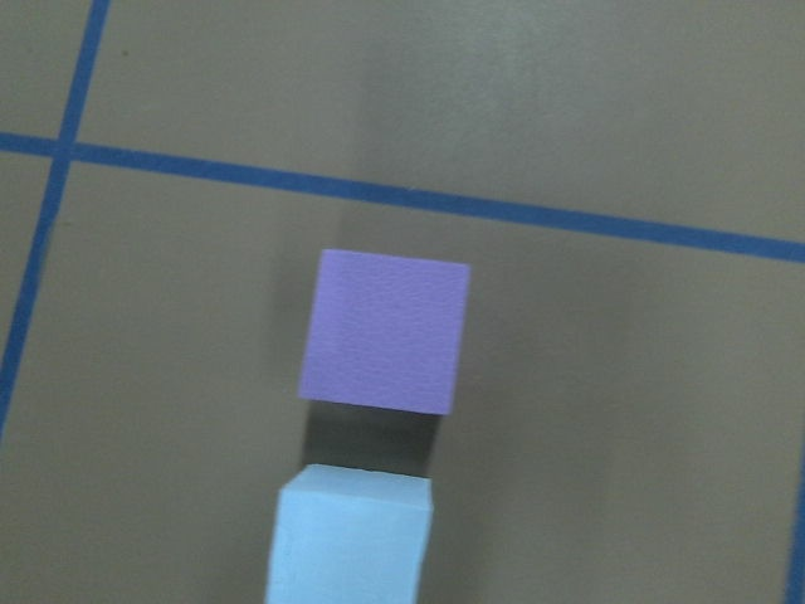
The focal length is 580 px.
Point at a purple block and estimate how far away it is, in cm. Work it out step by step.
Location: (386, 321)
Opposite edges: (311, 322), (460, 340)
Size in the image = √((460 − 311)² + (340 − 322)²) = 150 px
Real size ≈ 6.1 cm
Depth = focal length × real size ÷ size in the image = 580 × 6.1 ÷ 150 = 23.6 cm
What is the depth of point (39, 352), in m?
0.298
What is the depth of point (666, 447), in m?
0.284
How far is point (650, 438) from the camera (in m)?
0.284
